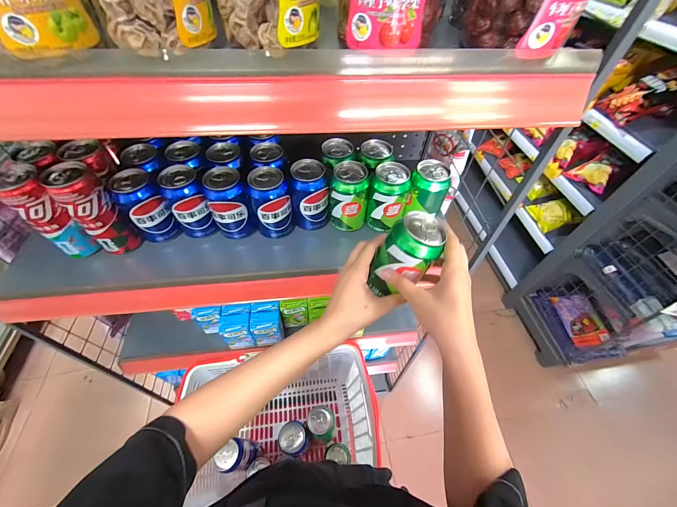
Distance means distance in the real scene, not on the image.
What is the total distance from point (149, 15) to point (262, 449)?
0.911m

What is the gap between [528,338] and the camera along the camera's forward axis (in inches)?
58.83

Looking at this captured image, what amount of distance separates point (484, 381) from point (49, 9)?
462mm

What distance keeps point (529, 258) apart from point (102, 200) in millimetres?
1652

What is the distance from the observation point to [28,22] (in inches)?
7.37

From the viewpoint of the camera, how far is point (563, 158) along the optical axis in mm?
1194

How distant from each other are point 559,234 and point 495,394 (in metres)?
0.931

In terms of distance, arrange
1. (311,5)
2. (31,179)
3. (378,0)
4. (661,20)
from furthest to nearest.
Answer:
(661,20)
(31,179)
(311,5)
(378,0)

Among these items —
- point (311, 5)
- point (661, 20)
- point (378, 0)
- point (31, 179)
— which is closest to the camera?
point (378, 0)

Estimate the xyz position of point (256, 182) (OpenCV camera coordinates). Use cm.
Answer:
(-12.3, -10.6, 43.0)

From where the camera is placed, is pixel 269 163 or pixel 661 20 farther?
pixel 661 20

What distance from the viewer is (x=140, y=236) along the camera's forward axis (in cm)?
48.1

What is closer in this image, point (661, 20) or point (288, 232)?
point (288, 232)

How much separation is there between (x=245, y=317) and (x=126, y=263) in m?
0.256

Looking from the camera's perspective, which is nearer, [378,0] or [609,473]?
[378,0]

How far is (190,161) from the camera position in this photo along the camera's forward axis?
467 mm

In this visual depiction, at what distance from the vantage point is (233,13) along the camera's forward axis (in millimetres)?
219

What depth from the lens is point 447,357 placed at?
29.0 centimetres

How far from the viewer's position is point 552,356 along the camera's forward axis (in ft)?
4.450

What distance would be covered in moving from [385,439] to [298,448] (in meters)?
0.788

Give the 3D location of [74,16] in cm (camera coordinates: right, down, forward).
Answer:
(-18.9, -17.0, 20.4)

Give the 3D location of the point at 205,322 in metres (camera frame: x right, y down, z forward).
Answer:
(-0.321, 0.166, 0.689)

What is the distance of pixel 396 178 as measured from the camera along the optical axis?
445 mm
